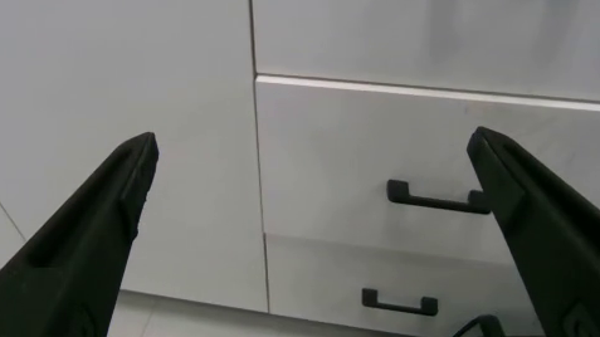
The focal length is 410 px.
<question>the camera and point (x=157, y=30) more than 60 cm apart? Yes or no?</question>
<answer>no</answer>
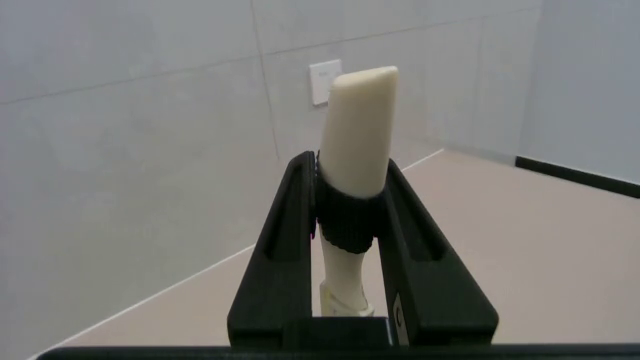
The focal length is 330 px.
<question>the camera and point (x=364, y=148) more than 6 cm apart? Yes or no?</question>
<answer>yes</answer>
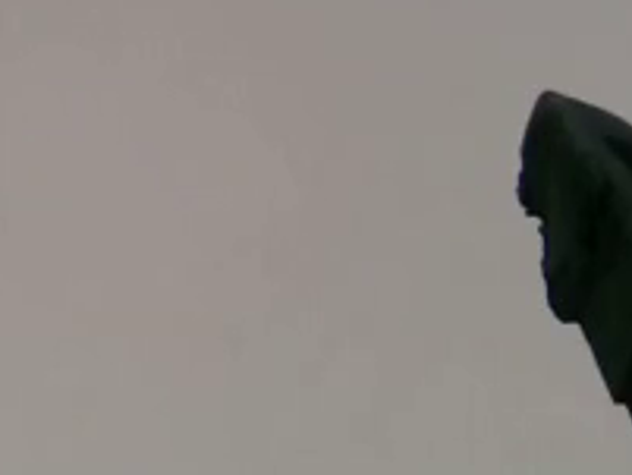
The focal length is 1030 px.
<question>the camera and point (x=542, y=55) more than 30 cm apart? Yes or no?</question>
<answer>yes</answer>
